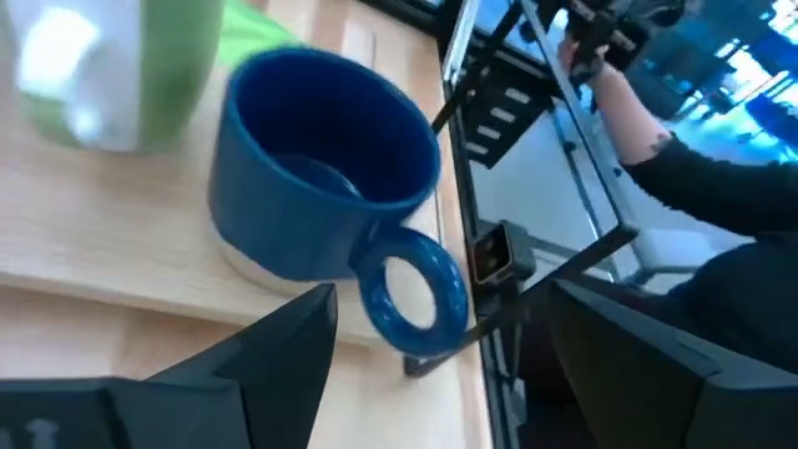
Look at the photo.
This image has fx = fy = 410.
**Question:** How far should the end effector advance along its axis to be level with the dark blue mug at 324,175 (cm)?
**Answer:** 16.0

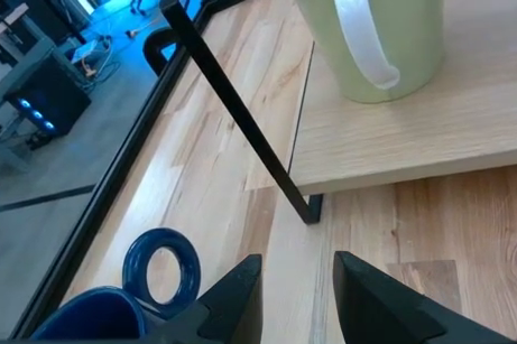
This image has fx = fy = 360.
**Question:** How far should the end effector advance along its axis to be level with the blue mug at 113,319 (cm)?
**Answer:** 8.3

